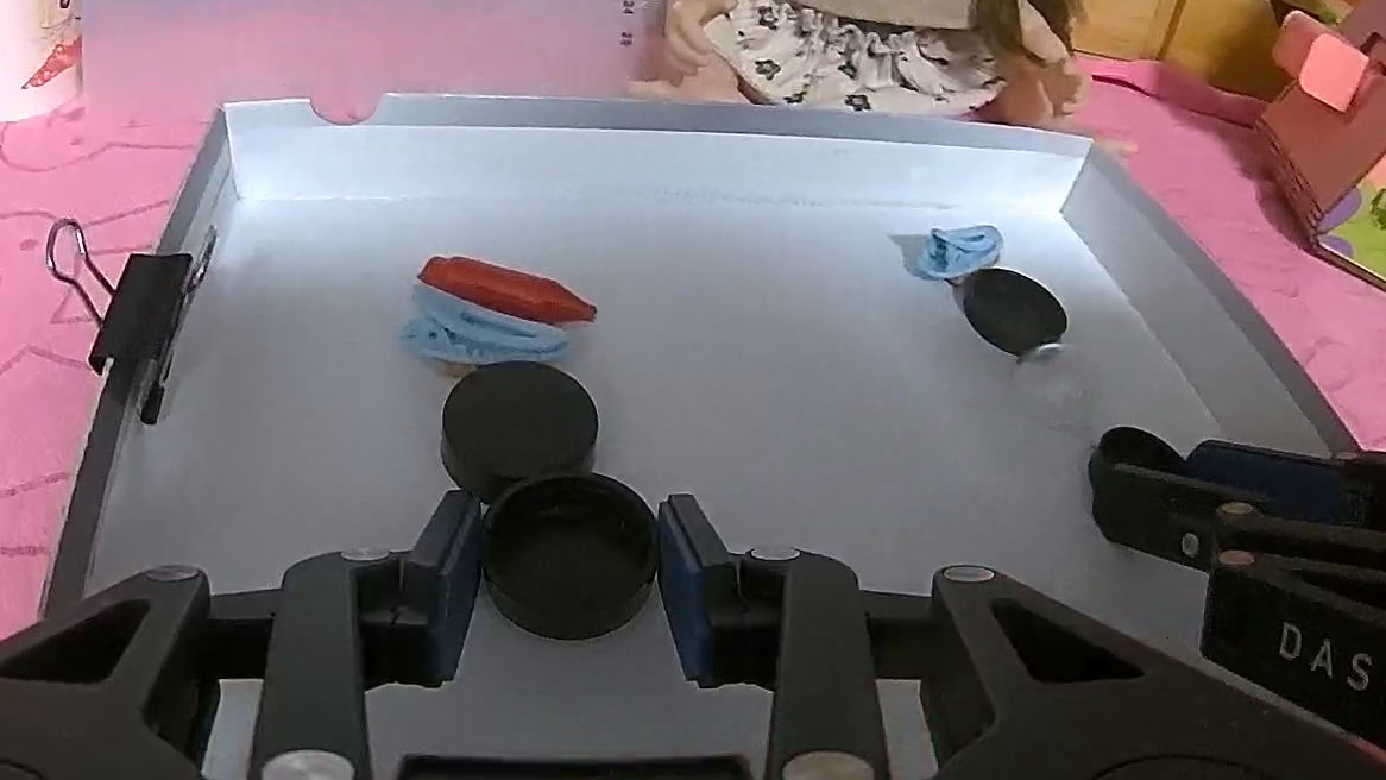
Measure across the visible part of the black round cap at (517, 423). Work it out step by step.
Physical size ~ 3.4 cm
Edge pixels: (441, 449), (591, 400)
Apparent size = sqrt((591 - 441)**2 + (449 - 400)**2) = 158 px
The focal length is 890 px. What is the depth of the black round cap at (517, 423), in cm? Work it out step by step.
Depth = focal length * physical size / apparent size = 890 * 3.4 / 158 = 19.2 cm
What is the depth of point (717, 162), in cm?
26.8
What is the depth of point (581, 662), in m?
0.16
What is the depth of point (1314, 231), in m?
0.31
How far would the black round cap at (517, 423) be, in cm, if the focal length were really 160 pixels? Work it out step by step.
Depth = focal length * physical size / apparent size = 160 * 3.4 / 158 = 3.4 cm
